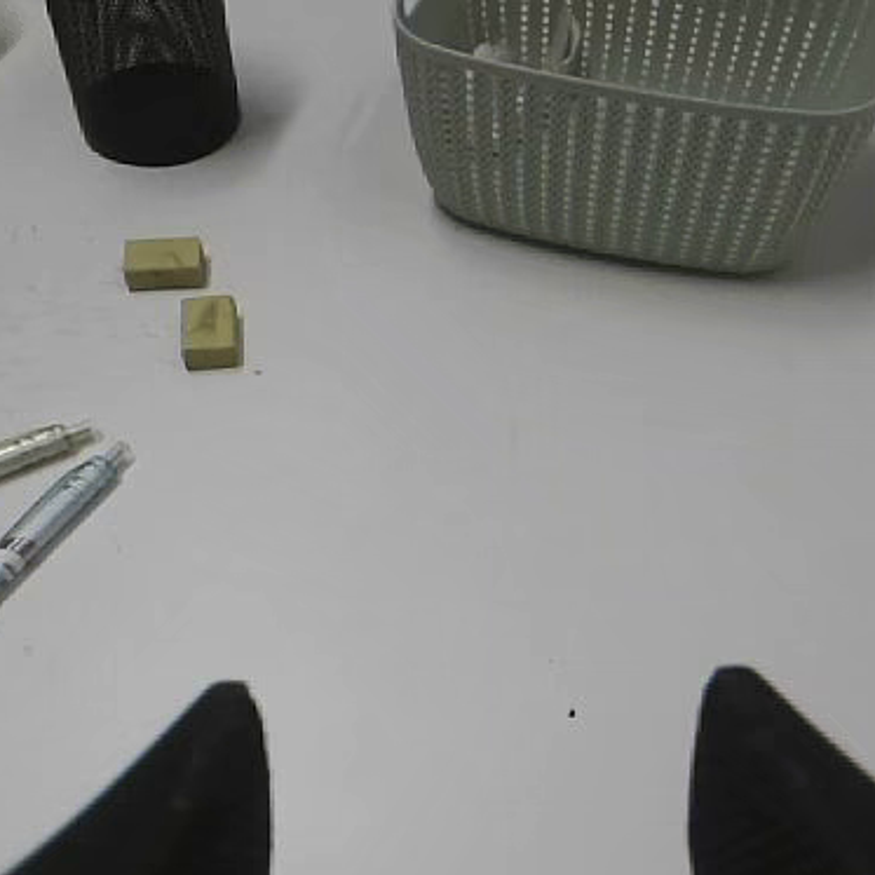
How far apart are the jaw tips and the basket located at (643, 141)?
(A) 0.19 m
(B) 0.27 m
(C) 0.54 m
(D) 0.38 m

D

